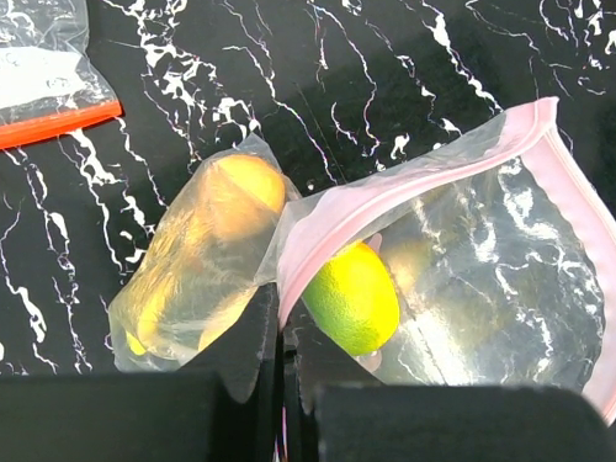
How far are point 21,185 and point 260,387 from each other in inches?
17.19

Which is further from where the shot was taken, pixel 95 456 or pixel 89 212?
pixel 89 212

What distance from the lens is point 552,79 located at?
39.7cm

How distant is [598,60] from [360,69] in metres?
0.191

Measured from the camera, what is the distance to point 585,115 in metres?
0.393

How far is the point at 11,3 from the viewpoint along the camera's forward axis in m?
0.422

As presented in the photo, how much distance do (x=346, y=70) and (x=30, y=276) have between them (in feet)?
1.092

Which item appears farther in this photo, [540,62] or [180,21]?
[180,21]

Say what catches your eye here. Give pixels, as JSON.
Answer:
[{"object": "yellow fruit", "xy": [216, 227]}, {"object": "zip-top bag", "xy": [495, 270]}]

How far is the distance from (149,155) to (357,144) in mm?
182

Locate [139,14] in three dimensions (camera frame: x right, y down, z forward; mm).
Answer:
(-153, -197, 429)

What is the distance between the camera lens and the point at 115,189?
41.8 centimetres

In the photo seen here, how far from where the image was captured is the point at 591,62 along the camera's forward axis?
39.6 cm

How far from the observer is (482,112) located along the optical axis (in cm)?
39.9

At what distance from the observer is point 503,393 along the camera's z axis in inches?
1.38

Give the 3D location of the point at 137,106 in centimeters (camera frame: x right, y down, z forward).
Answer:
(-15.3, -11.1, 42.3)

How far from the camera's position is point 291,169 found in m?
0.408

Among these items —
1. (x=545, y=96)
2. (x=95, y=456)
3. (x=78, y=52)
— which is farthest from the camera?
(x=78, y=52)
